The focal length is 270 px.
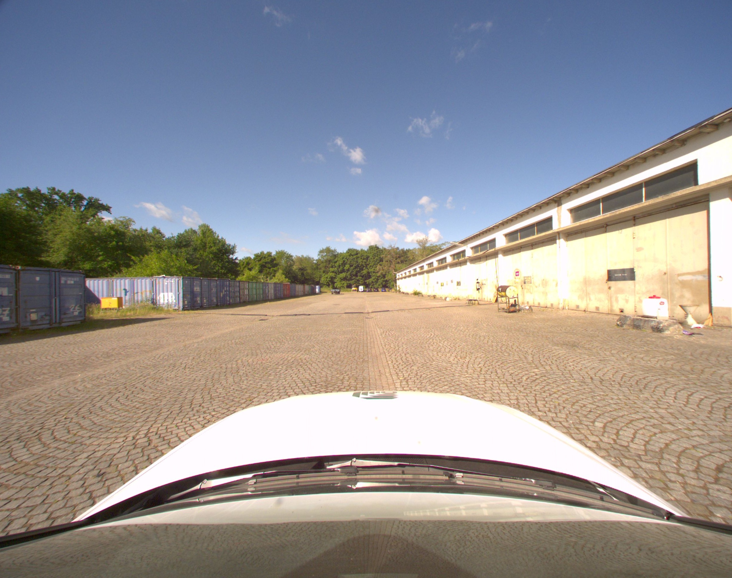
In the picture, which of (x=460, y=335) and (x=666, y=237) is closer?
(x=460, y=335)

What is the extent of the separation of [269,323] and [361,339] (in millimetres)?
6517

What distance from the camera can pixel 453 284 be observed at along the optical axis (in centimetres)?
3022

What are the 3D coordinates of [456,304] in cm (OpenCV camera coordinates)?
(607, 121, 1939)

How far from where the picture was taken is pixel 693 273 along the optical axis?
8254mm

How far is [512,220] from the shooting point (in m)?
17.9

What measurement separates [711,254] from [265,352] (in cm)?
1245

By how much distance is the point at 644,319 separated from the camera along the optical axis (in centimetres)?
739

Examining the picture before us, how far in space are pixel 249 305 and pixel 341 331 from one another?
21.1m

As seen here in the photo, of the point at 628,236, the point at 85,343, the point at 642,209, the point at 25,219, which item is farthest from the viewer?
the point at 25,219

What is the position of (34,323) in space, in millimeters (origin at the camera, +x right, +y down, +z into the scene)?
(-13537, 1444, 11028)

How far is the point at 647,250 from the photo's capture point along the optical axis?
31.4 feet

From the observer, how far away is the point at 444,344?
23.1ft

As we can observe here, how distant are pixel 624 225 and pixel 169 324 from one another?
788 inches

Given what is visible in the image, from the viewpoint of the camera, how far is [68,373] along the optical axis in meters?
5.60

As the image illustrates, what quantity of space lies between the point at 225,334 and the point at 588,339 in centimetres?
1113

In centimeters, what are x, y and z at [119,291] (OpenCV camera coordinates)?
(-1842, 32, 2006)

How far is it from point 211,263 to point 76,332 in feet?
155

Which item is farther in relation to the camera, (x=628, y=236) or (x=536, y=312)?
(x=536, y=312)

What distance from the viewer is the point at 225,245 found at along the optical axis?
210 ft

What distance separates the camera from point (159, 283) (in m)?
20.2

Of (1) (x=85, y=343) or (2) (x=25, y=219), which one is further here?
(2) (x=25, y=219)

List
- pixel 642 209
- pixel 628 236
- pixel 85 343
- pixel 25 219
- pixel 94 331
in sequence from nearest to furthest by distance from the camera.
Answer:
pixel 85 343 < pixel 642 209 < pixel 628 236 < pixel 94 331 < pixel 25 219
